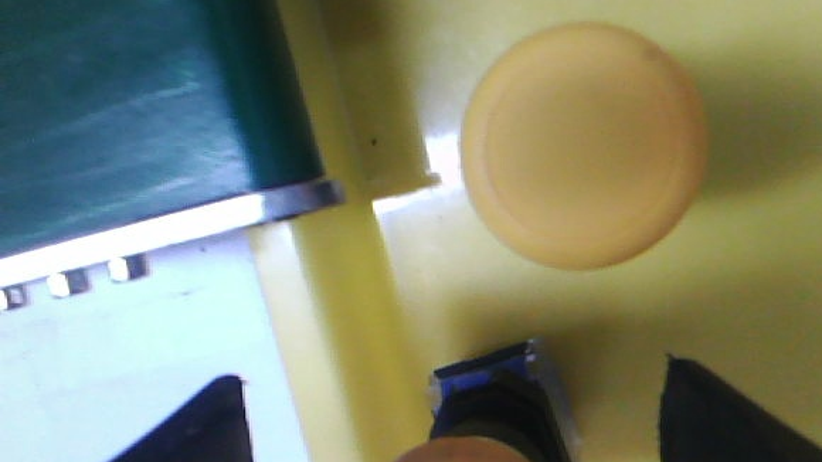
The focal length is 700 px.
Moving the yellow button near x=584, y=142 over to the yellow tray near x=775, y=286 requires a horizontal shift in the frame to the right.
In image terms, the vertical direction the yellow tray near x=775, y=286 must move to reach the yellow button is up.
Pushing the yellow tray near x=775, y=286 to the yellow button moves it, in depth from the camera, closer
